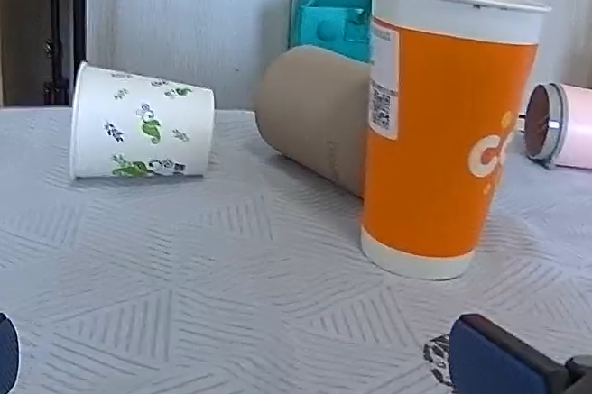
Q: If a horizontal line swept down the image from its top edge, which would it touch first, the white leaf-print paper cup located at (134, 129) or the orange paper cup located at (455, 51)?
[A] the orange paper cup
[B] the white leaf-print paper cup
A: A
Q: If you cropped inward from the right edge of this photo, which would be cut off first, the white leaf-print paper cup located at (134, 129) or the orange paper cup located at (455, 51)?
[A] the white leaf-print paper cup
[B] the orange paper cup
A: B
